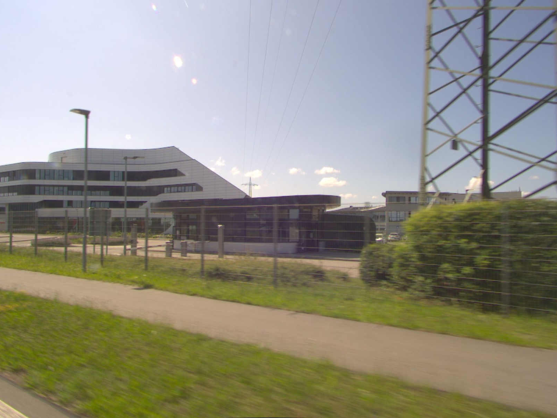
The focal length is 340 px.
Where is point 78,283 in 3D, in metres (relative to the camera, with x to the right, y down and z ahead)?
(-5.37, 1.91, 8.93)

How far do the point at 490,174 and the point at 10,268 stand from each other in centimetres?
1754

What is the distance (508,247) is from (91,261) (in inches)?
522

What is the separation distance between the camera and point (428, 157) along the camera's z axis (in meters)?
11.1

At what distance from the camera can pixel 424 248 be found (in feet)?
26.2

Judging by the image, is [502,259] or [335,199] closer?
[502,259]

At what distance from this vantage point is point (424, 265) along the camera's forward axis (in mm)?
8290

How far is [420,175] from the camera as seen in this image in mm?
10856

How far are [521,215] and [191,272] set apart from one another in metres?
8.57

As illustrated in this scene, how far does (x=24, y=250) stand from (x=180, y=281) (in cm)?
1151

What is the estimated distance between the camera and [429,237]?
311 inches

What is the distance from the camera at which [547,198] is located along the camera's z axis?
6986 millimetres

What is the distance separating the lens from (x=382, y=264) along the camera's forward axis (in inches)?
387

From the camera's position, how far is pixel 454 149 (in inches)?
471

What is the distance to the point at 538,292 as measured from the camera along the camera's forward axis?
6361 millimetres

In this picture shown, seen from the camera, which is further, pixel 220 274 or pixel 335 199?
pixel 335 199

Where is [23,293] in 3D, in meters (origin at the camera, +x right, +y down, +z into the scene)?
(-5.04, 1.60, 6.56)

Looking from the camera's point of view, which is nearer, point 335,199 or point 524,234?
point 524,234

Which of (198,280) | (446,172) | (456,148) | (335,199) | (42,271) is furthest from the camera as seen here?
(335,199)

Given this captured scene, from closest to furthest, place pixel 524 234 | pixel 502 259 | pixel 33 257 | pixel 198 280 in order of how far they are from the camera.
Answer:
pixel 502 259 → pixel 524 234 → pixel 198 280 → pixel 33 257

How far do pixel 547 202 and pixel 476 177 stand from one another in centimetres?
665

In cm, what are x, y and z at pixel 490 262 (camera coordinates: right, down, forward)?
(417, 101, 687)

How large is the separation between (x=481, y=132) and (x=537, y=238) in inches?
296
